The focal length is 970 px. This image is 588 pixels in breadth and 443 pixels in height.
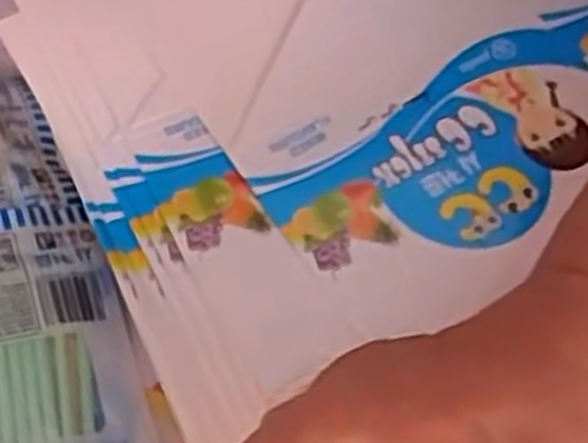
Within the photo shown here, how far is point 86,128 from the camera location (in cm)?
27.1

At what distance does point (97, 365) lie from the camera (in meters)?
0.28

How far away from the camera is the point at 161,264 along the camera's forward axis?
25.4cm

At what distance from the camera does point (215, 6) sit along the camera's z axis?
0.958 feet

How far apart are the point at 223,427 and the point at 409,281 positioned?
0.194 ft

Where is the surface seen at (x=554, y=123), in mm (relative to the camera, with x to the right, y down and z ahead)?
(70, -27, 276)

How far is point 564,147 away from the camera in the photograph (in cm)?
27.3

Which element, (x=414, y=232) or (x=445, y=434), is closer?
(x=445, y=434)

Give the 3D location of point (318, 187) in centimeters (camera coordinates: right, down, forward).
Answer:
(0.6, -0.9, 26.2)

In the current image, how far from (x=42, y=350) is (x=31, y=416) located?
19mm

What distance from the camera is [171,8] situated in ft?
0.96

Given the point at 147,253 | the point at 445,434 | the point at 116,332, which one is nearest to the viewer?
the point at 445,434

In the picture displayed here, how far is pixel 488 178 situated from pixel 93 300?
0.12m

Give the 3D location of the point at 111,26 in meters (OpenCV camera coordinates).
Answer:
(-0.055, -0.059, 0.288)

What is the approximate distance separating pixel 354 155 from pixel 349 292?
3.9 cm

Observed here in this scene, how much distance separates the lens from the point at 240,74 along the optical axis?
0.28 metres

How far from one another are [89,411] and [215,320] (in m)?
0.05

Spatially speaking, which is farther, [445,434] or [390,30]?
[390,30]

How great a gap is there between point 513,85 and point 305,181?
0.07m

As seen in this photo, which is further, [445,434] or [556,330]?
[556,330]

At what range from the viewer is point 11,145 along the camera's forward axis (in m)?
0.31

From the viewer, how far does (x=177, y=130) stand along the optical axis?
26.9 cm

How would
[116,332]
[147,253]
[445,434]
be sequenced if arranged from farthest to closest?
[116,332] → [147,253] → [445,434]
